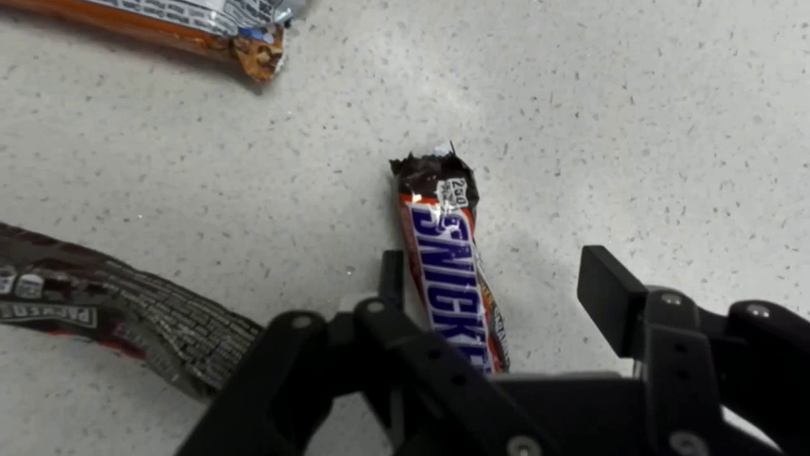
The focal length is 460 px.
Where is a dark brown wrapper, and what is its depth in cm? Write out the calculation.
Pixel: (126, 303)
Edges: (104, 345), (134, 269)
Size in the image = sqrt((134 - 104)^2 + (345 - 269)^2) = 82 px
True size ≈ 2.7 cm
Distance from the camera = focal length * true size / size in the image = 460 * 2.7 / 82 = 15.1 cm
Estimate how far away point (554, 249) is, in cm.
18.7
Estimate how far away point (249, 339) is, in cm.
15.5
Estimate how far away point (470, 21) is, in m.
0.185
